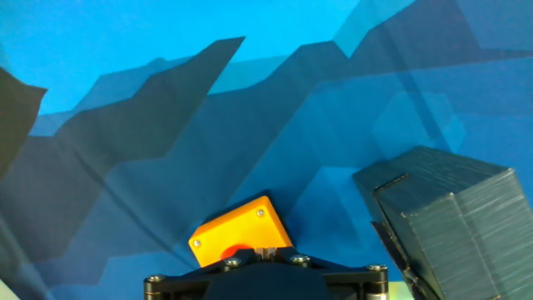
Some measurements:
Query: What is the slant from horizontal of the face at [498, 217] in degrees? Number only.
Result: 6
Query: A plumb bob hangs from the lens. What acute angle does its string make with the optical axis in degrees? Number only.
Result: 9
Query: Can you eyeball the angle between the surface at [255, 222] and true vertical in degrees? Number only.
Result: 86
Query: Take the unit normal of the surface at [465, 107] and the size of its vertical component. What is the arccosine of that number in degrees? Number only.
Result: 0
